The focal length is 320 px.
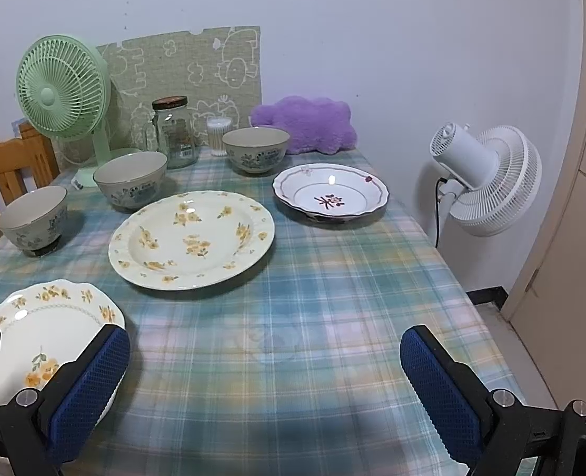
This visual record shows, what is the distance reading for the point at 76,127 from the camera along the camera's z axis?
47.2cm

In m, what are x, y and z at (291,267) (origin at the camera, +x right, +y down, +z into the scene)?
(-0.002, 0.035, 0.382)

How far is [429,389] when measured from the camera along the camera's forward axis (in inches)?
3.38

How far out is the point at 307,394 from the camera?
0.25 meters

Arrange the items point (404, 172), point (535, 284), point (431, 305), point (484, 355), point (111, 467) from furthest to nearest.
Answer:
1. point (535, 284)
2. point (404, 172)
3. point (431, 305)
4. point (484, 355)
5. point (111, 467)

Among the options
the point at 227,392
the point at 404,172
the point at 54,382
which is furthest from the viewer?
the point at 404,172

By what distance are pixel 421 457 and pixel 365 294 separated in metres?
0.19

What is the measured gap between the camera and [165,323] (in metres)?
0.30

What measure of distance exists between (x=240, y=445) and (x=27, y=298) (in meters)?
0.28

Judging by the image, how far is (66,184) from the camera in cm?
57.5

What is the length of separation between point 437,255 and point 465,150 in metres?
0.36

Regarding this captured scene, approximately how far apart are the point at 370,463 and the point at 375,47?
772 mm

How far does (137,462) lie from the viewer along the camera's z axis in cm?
18.2

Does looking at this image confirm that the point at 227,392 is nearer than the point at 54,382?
No

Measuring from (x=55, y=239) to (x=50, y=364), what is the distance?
0.22 metres

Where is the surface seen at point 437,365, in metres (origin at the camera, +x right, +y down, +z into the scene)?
(0.043, 0.037, 0.084)

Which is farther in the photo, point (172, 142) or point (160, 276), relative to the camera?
point (172, 142)

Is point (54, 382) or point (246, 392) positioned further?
point (246, 392)

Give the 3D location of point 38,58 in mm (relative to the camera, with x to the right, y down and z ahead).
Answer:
(-433, -314, 365)

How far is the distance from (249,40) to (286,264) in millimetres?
521

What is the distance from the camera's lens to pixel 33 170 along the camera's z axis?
637 mm

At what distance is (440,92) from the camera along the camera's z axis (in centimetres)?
72.7

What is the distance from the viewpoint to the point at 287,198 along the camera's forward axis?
47.3 cm
